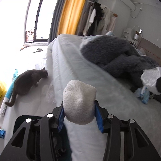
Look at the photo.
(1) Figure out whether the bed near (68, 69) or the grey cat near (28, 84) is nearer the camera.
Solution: the bed
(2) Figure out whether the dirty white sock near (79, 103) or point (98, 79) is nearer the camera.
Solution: the dirty white sock near (79, 103)
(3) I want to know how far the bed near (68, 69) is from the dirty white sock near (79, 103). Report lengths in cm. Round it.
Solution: ~21 centimetres
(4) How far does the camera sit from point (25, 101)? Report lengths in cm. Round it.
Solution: ~53 centimetres
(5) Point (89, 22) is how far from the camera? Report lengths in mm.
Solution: ~1288 millimetres
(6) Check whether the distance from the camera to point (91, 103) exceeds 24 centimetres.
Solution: no
